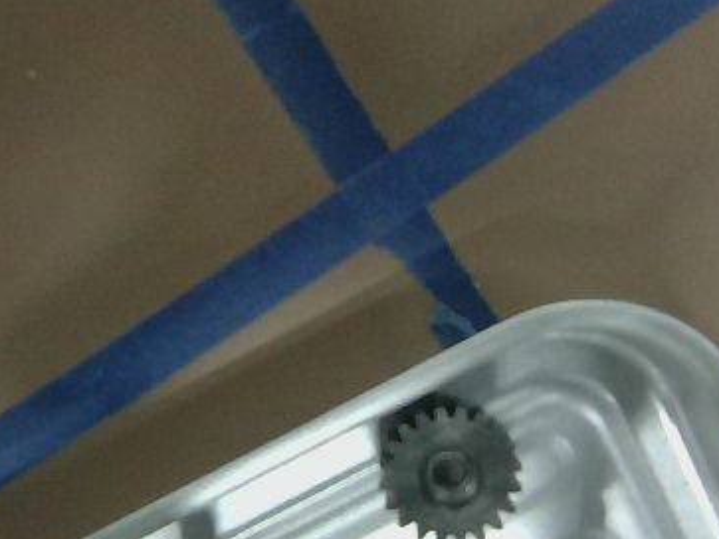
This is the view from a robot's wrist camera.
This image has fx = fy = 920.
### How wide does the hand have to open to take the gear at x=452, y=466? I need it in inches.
About 0.8 inches.

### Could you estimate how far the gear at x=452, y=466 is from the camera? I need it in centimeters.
About 14.1 centimeters.

